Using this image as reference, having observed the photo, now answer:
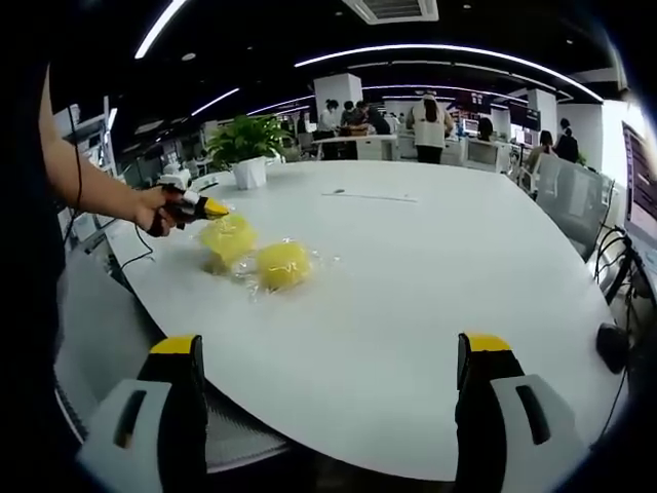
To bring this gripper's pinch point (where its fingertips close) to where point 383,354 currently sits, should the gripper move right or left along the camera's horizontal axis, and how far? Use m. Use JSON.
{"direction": "right", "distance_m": 0.044}

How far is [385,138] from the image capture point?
2.883 meters

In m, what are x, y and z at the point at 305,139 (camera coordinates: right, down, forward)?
(-0.629, -2.605, 4.960)

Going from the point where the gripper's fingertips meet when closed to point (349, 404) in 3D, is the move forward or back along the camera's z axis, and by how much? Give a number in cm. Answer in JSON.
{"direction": "forward", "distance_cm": 2.9}

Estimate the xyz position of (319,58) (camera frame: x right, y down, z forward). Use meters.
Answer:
(-0.213, -3.684, 3.125)

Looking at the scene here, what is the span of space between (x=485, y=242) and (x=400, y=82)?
21.453 feet

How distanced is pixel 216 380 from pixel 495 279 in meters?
0.397

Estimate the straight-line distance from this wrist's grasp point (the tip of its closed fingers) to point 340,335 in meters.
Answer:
0.112

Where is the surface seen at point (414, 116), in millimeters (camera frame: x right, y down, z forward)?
(1010, -1525, 2144)

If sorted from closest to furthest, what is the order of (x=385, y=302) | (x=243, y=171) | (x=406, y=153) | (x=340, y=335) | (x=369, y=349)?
(x=369, y=349), (x=340, y=335), (x=385, y=302), (x=243, y=171), (x=406, y=153)

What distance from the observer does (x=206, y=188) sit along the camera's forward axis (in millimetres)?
1100

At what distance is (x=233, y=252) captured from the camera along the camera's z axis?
1.199 ft

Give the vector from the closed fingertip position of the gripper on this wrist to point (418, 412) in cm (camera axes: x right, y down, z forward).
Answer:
(6.7, 9.5, 0.8)

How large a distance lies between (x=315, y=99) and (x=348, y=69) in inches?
50.36

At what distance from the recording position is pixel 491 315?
206mm

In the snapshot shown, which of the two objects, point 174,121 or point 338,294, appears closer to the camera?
point 338,294

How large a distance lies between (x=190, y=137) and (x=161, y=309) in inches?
268.46

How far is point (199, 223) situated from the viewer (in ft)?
1.975

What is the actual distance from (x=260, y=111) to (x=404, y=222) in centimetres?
652.6

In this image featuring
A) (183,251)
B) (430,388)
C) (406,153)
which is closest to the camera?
(430,388)

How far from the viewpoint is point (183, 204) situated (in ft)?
1.163

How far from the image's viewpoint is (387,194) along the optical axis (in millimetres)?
604

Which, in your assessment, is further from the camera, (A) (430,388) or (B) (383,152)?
(B) (383,152)

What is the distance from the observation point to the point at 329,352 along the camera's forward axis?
209mm

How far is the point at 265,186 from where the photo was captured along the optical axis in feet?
2.871

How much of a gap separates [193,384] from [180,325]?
0.258 m

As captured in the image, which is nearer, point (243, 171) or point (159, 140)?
point (243, 171)
